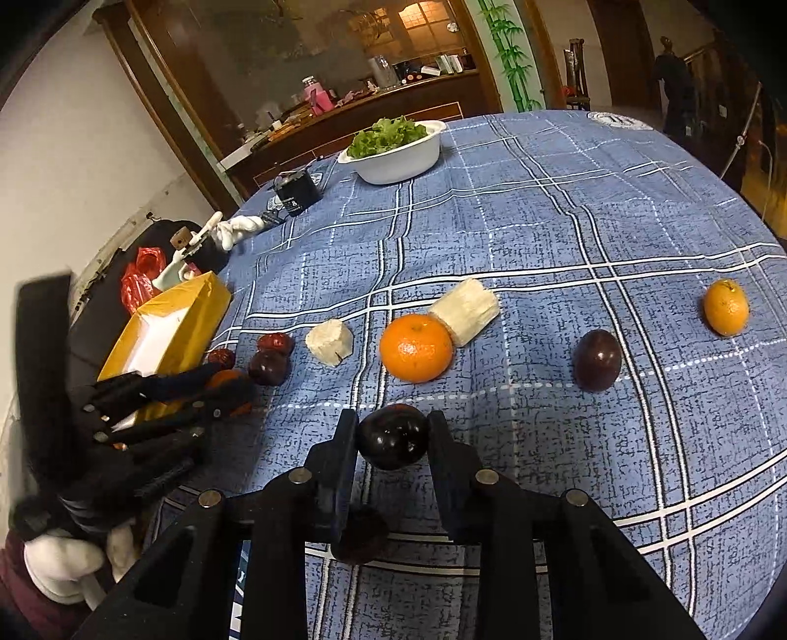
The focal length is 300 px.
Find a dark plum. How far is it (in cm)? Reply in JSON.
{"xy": [392, 435], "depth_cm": 10.3}
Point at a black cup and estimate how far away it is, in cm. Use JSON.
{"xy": [294, 191], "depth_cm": 38.6}
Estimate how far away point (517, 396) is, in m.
0.133
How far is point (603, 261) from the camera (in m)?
0.163
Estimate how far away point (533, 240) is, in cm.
19.3
